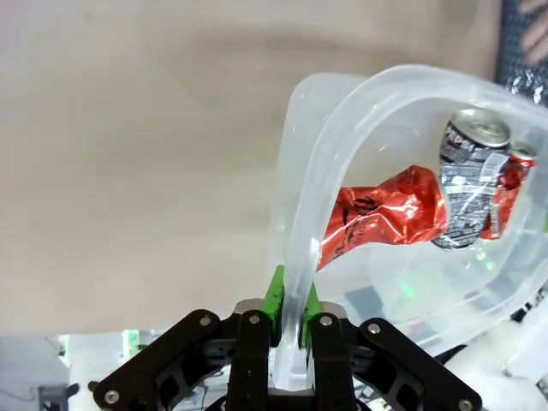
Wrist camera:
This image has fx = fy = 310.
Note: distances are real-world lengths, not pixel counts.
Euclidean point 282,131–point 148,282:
265 mm.
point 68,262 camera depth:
338 mm.
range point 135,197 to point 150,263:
97 mm.
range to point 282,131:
343 mm.
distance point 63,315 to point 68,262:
112 mm.
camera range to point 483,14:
328 mm.
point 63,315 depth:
376 mm.
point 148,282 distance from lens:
392 mm.
